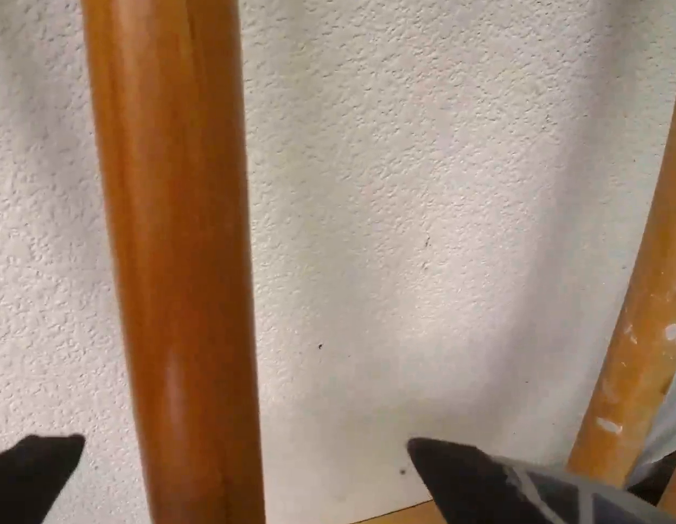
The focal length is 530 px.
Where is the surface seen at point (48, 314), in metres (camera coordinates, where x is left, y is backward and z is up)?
(0.137, -0.232, -0.024)

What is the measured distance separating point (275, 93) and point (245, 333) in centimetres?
13.7

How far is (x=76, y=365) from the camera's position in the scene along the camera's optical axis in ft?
0.84

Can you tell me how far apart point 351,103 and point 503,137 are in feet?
0.29

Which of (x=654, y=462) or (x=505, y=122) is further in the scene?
(x=654, y=462)

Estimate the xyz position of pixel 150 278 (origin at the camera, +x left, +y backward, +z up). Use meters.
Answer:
(0.036, -0.099, -0.003)

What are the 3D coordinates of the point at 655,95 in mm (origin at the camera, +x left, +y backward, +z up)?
(-180, -304, 95)

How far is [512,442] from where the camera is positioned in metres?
0.50

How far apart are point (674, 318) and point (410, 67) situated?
0.464 feet

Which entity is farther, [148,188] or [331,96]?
[331,96]

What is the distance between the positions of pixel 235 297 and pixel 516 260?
0.27 meters

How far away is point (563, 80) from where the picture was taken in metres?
0.27

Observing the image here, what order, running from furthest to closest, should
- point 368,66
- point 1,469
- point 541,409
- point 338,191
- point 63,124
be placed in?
1. point 541,409
2. point 338,191
3. point 368,66
4. point 63,124
5. point 1,469

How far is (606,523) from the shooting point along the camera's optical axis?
76 millimetres

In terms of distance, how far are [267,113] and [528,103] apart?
0.13 metres

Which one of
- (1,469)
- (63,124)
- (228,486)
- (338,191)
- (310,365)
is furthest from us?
(310,365)

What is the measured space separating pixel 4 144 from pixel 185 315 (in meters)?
0.14

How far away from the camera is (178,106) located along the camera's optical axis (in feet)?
0.30

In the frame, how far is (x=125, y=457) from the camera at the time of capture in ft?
1.02

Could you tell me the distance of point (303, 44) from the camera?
211mm

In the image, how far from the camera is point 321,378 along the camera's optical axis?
33.5 cm

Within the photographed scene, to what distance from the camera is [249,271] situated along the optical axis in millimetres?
110
